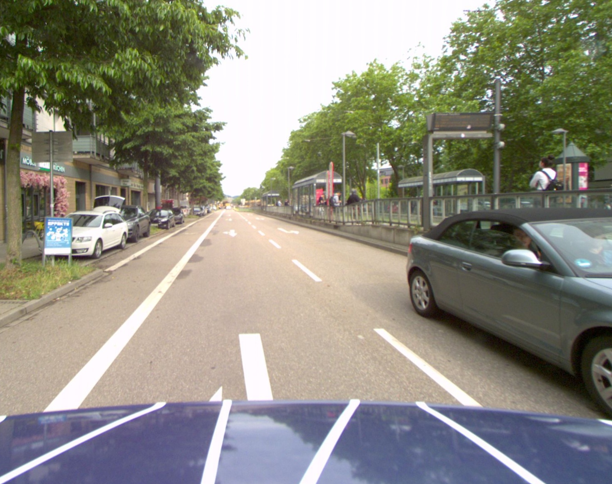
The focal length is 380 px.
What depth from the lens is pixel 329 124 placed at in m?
49.1

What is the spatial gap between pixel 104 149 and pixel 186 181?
15.3m

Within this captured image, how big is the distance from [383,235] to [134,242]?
10127mm

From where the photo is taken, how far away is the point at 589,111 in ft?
96.8

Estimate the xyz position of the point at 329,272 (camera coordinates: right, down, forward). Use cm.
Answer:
(43, 71, 947)

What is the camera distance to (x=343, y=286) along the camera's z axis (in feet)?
26.0

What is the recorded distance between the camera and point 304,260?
37.3 feet

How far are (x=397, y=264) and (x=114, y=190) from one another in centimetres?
2499

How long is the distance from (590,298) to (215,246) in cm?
1321

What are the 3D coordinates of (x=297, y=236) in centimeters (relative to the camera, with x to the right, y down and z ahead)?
(-63, -30, 1895)

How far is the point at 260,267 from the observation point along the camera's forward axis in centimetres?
1033

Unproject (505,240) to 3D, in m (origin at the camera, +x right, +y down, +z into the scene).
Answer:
(1.83, -0.03, 4.14)

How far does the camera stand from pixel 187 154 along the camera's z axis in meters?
21.7

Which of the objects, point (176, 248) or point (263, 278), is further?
point (176, 248)

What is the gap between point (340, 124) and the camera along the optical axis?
4557cm

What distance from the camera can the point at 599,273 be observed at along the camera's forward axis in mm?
4408

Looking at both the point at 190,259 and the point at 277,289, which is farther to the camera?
the point at 190,259

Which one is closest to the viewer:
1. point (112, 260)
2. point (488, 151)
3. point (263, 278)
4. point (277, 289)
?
point (277, 289)

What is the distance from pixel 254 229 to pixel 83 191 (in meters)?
11.2

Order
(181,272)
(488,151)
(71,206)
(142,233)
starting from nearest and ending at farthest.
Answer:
(181,272) < (142,233) < (71,206) < (488,151)

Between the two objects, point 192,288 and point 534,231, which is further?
point 192,288

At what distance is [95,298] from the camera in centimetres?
672

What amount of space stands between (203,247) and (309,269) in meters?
6.79
